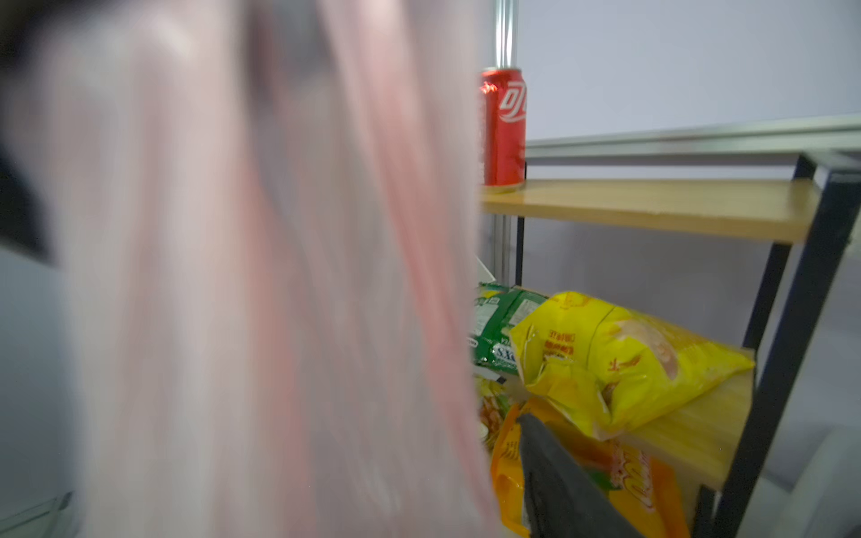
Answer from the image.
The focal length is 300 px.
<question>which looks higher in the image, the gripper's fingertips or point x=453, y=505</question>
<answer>In the image, the gripper's fingertips appear higher than point x=453, y=505.</answer>
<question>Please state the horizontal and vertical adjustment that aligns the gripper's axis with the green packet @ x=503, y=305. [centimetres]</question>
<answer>Go 10 centimetres right and 13 centimetres down.</answer>
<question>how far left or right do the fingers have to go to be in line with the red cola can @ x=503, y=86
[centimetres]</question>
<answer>About 8 centimetres right, I think.</answer>
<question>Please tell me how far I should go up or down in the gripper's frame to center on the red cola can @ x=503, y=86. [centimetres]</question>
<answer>Go 10 centimetres up.</answer>
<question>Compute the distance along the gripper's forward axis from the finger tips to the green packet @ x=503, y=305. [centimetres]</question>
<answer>It's 26 centimetres.</answer>
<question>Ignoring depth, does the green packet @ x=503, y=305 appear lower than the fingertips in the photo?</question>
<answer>No.</answer>
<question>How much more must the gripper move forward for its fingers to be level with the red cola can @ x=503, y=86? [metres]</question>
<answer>0.28 metres ahead.</answer>
